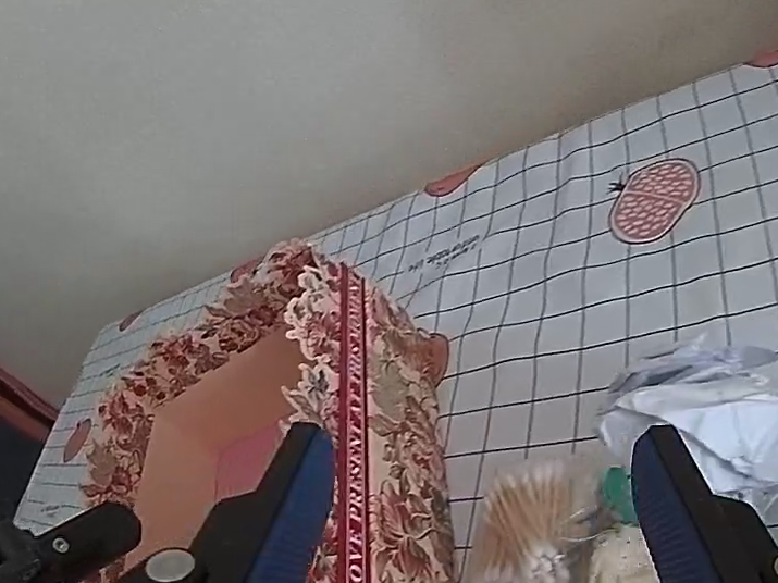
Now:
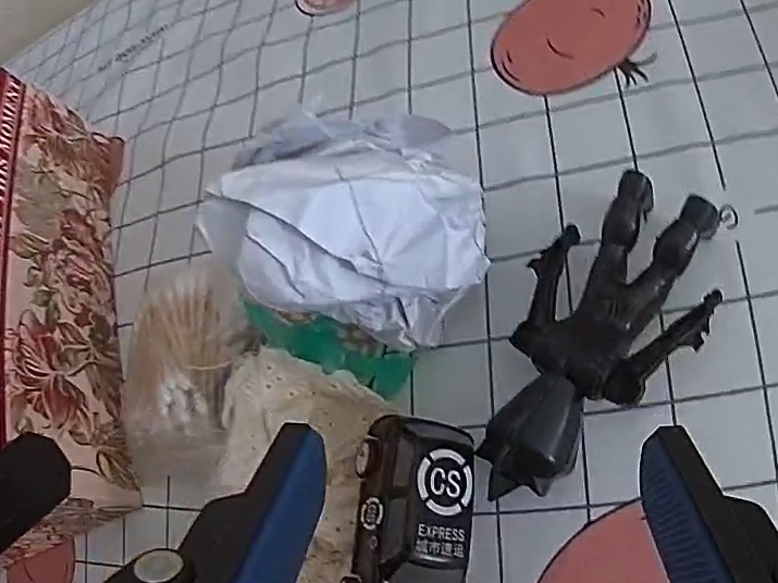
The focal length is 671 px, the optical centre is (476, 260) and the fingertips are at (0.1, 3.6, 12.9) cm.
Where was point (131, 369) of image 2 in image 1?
[477, 538]
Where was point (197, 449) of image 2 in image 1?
out of view
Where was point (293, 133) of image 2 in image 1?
[674, 361]
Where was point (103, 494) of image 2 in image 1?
out of view
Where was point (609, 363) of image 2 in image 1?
out of view
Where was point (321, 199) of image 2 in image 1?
[712, 416]
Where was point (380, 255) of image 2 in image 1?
[752, 457]
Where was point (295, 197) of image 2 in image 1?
[695, 414]
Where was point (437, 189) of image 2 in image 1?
out of view
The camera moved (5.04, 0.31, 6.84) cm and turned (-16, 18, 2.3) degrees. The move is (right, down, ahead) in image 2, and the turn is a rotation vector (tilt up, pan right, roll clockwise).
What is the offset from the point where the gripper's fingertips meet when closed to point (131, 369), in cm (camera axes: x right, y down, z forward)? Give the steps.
Same point in image 1: (477, 538)
Lens distortion: too large to triangulate
Depth: about 25.2 cm
Right of the camera: about -14.5 cm
Down from the camera: about 4.6 cm
Offset = (right, down, depth) - fingertips = (-14.5, 4.6, 25.2) - (0.1, 3.6, 12.9) = (-14.6, 1.0, 12.3) cm
Between the fingers? no
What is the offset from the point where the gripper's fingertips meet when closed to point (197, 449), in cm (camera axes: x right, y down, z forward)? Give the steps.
Same point in image 1: out of view, so can't triangulate
Depth: about 21.4 cm
Right of the camera: about -9.8 cm
Down from the camera: about 6.6 cm
Offset = (right, down, depth) - fingertips = (-9.8, 6.6, 21.4) - (0.1, 3.6, 12.9) = (-9.9, 3.0, 8.5) cm
Between the fingers? no
